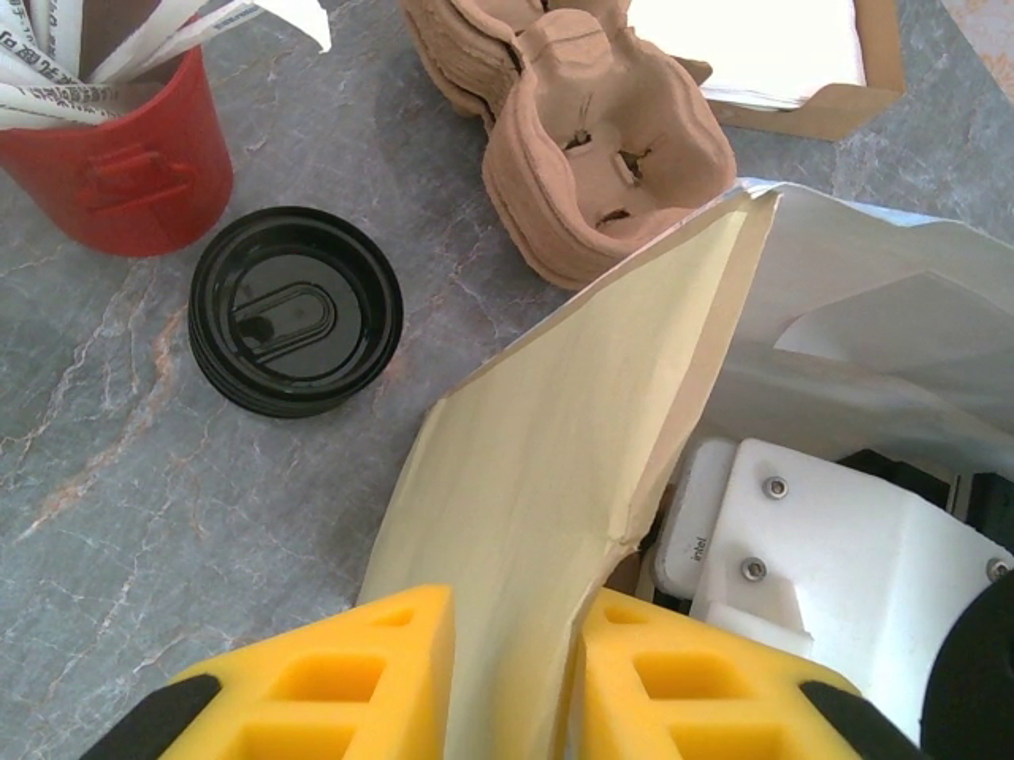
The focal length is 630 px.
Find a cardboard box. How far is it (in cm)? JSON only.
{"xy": [840, 110], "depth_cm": 41.4}
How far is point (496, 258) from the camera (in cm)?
36.5
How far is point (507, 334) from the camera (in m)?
0.36
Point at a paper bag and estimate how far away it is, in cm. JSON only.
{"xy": [536, 471], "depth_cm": 11.0}
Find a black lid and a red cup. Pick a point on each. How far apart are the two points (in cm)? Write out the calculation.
Black lid: at (293, 292), depth: about 28.7 cm
Red cup: at (135, 186), depth: about 24.2 cm
Gap across the image: about 6.0 cm
Depth gap = 28.7 - 24.2 = 4.5 cm
Total distance = sqrt(gap across the image^2 + depth gap^2) = sqrt(6.0^2 + 4.5^2) = 7.5 cm
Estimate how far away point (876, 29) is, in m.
0.43
